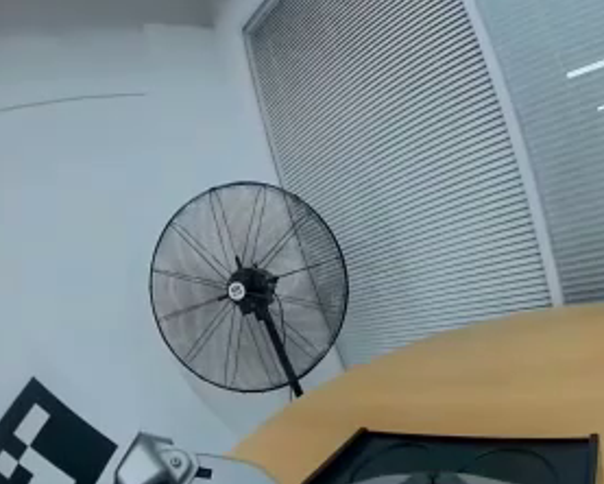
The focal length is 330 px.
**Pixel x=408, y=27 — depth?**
94.4 cm

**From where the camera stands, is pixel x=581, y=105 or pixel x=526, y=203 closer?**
pixel x=581, y=105

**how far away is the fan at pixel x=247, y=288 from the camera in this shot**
114.4 cm

